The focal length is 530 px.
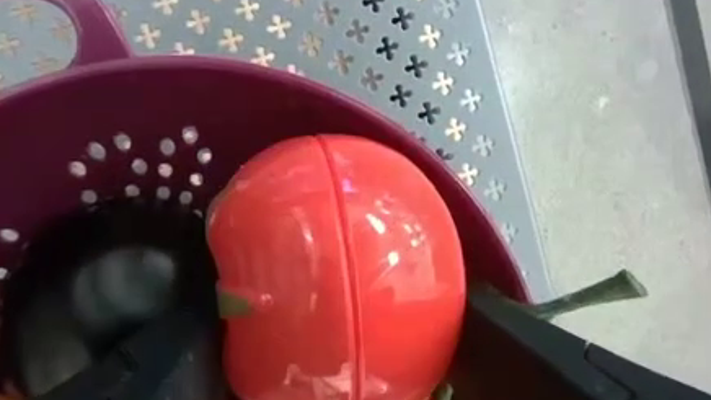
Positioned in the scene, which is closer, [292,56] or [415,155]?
[415,155]

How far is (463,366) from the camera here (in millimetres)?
94

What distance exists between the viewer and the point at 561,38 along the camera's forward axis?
51.87 inches

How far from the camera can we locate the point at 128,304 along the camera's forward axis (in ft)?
0.330

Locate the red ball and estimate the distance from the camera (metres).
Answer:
(340, 302), 0.080 metres

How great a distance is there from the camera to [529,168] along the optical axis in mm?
1303

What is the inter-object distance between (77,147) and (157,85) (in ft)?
0.071

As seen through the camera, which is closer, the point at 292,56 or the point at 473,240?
the point at 473,240

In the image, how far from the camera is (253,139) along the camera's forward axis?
110mm

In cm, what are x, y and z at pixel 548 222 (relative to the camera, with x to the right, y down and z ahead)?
(45.7, 5.6, 132.6)

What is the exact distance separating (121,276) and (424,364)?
0.061m

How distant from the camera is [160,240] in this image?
0.107m

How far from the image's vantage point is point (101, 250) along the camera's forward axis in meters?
0.104

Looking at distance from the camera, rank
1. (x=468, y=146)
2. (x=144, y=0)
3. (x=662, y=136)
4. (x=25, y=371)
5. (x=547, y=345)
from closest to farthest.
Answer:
(x=547, y=345)
(x=25, y=371)
(x=144, y=0)
(x=468, y=146)
(x=662, y=136)

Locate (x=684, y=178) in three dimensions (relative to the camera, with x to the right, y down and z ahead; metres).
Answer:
(0.826, -0.052, 1.437)

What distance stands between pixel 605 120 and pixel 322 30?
1346 millimetres

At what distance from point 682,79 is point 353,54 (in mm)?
1511

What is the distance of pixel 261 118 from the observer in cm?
10.5
